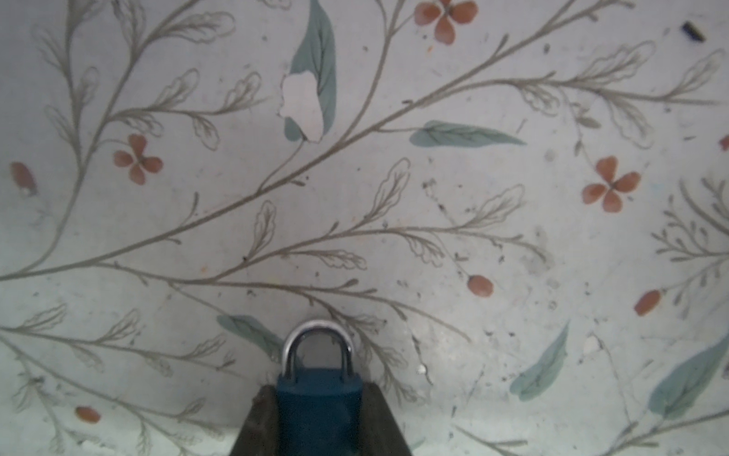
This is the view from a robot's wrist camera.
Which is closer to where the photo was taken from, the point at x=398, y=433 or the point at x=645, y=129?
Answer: The point at x=398, y=433.
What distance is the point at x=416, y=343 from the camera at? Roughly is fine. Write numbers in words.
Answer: Ten centimetres.
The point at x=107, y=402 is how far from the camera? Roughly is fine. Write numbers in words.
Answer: Nine centimetres.
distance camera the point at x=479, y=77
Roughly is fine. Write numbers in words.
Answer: Eight centimetres.
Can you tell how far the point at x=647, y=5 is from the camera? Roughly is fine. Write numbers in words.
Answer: Nine centimetres.
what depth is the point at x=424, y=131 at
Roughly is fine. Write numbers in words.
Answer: Nine centimetres.
